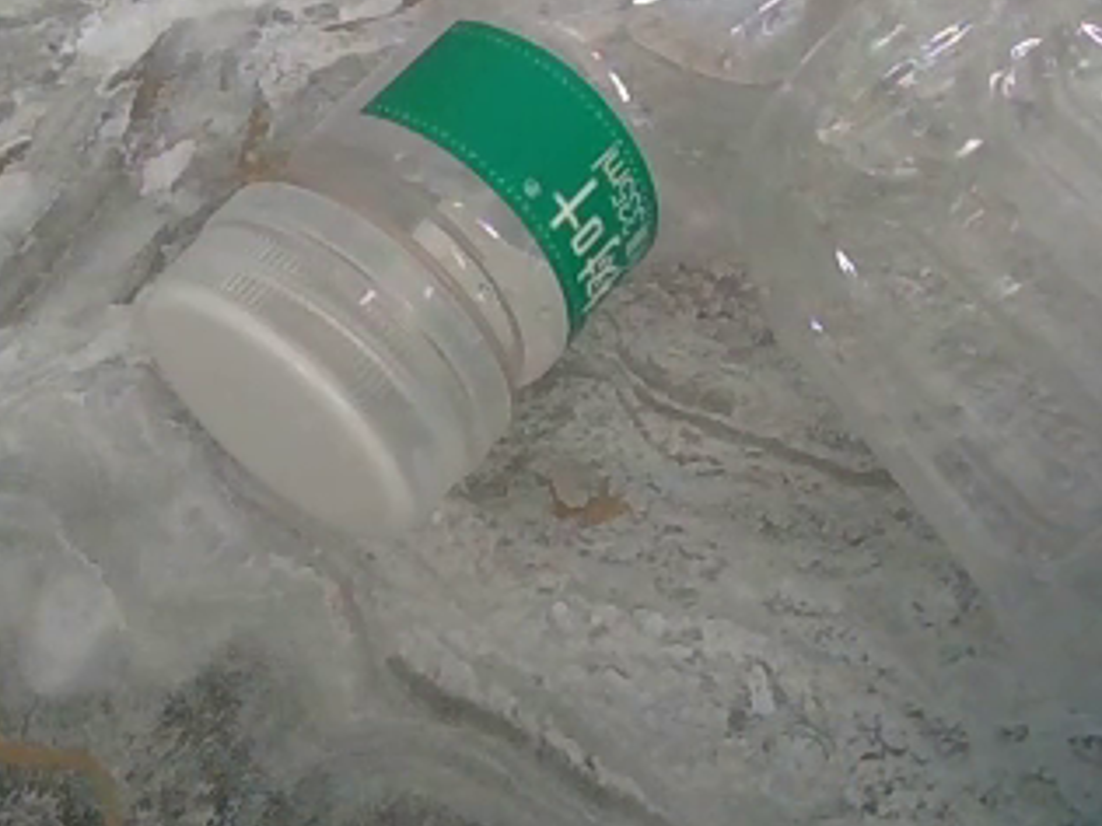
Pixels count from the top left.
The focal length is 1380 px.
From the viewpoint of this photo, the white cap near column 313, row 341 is 13.8 centimeters away.
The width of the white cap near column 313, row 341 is 3.8 centimeters.
